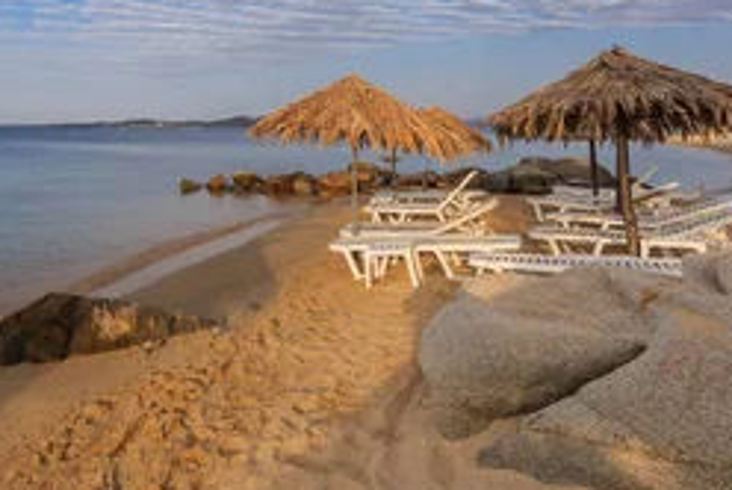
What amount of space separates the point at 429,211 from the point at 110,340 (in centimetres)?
677

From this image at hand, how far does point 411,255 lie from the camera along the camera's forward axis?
9.26 m

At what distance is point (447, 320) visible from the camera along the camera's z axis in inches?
206

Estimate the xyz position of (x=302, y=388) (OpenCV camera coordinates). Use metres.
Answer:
(-0.57, 1.10, 6.04)

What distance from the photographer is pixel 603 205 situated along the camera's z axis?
42.7ft

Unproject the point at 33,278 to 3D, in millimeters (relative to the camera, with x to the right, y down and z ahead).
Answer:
(-5681, 601, 11773)

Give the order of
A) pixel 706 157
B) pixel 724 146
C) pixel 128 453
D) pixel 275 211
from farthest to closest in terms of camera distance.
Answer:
1. pixel 724 146
2. pixel 706 157
3. pixel 275 211
4. pixel 128 453

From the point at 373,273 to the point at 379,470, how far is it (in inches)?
225

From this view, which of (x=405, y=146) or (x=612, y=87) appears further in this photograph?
(x=405, y=146)

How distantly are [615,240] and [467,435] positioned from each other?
5894mm

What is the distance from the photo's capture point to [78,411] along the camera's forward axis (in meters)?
6.02

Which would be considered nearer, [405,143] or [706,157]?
[405,143]

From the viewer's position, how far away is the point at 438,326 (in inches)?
208

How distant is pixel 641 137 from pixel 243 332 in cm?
533

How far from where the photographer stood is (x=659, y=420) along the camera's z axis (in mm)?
4057

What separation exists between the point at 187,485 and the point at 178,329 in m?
3.79

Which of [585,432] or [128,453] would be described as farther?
[128,453]

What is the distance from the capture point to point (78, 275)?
482 inches

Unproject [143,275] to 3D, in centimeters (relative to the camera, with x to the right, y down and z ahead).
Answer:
(-392, 53, 1233)

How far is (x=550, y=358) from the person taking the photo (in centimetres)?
464

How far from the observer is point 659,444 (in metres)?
4.00

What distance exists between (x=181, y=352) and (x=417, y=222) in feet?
21.8

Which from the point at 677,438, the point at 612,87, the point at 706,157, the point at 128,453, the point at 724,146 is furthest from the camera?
the point at 724,146
